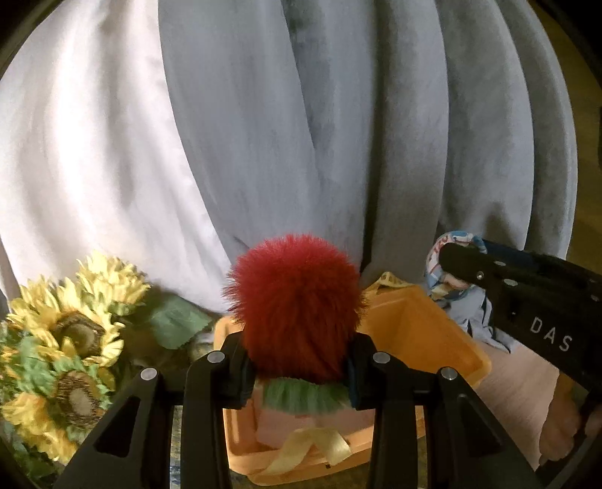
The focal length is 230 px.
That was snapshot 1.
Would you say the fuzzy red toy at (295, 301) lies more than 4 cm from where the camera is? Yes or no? yes
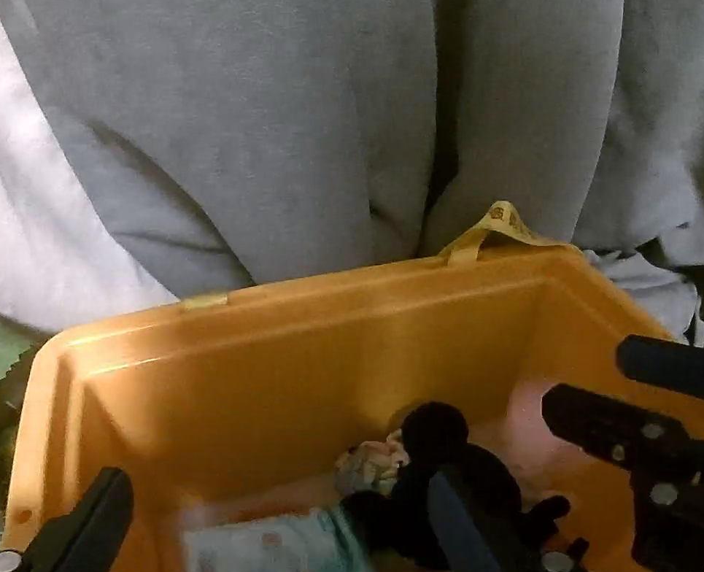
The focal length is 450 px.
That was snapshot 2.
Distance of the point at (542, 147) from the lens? 22.7 cm
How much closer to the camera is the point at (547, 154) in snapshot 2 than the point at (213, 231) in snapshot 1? 9.7 cm
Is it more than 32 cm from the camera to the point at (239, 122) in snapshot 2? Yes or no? no
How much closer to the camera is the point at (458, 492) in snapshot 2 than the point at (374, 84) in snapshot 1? 11.0 cm
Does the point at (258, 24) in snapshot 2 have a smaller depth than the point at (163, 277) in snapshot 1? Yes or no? yes
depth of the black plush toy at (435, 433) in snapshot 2 22.0 cm
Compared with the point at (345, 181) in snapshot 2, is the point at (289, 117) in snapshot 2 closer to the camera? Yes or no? yes
